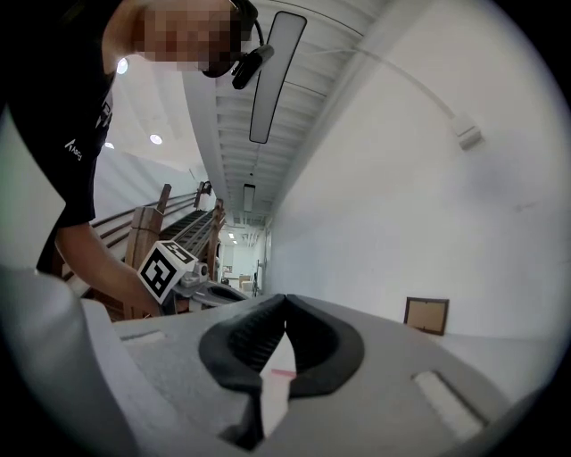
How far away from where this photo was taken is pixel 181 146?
256.7 cm

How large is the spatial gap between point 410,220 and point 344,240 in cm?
42.3

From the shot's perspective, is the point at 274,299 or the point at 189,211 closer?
the point at 274,299

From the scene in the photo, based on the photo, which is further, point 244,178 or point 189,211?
point 189,211

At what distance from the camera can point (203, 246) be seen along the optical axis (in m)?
2.589

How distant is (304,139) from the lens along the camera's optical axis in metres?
1.808

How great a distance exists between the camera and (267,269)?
3650mm

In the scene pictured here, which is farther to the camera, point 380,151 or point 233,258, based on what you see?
point 233,258

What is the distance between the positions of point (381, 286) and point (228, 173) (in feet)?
10.271

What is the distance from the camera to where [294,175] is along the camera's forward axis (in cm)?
212.5

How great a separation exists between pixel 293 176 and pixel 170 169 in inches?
149.90

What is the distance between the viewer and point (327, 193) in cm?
107.9

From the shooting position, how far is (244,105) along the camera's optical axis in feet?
4.330

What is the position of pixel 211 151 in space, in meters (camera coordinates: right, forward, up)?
(-1.194, 1.794, 1.200)

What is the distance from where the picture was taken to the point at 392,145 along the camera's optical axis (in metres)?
0.491

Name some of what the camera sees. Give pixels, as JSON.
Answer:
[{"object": "pink stick", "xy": [280, 372]}]

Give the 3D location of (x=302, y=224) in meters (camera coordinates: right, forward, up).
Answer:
(0.193, 1.551, 0.029)

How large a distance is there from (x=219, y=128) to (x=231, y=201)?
2599 mm
